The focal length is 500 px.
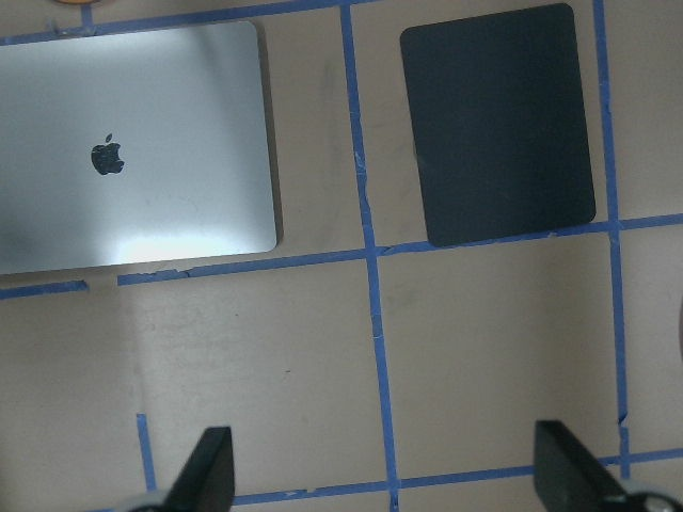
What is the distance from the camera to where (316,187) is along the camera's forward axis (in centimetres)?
47.9

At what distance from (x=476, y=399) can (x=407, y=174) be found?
0.23 m

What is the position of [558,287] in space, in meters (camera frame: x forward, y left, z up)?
(0.488, -0.211, -0.031)

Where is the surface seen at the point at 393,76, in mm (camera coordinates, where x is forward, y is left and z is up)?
(469, -47, 170)

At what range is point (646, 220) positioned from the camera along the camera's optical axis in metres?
0.48

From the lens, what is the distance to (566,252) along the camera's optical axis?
1.589 feet

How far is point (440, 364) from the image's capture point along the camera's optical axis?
495 millimetres

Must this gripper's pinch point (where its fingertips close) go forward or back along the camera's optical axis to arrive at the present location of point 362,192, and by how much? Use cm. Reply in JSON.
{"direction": "forward", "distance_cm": 31.9}

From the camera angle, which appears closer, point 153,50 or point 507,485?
point 153,50

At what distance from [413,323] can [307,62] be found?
271 millimetres

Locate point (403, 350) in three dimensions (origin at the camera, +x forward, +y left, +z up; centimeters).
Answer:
(49.4, -6.0, -9.4)

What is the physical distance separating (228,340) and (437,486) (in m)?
0.26

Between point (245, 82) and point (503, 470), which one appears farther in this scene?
point (503, 470)

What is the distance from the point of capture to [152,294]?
49.0 centimetres

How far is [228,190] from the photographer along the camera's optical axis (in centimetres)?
47.5

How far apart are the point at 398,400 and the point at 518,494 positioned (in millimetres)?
159

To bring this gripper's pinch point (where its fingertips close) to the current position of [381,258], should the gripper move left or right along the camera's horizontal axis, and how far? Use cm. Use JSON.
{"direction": "right", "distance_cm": 2.5}

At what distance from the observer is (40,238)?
18.84 inches

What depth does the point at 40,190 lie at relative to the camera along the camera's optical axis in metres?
0.47

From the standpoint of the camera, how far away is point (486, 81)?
467 mm

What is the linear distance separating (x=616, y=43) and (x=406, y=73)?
201 mm

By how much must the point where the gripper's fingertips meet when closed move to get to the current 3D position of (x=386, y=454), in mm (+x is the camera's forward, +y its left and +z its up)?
(344, -32, -145)

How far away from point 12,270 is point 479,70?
488 mm

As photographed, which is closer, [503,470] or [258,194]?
[258,194]

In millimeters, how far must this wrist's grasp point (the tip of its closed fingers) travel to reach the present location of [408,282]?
333
